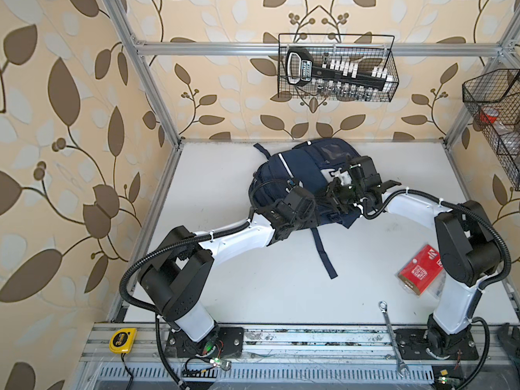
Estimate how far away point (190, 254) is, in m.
0.496
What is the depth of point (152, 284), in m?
0.466
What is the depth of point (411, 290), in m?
0.839
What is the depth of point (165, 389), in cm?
69.3
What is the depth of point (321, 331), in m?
0.782
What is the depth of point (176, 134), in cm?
124.1
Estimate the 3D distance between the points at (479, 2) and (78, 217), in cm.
126.0
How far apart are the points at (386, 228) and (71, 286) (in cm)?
90.5
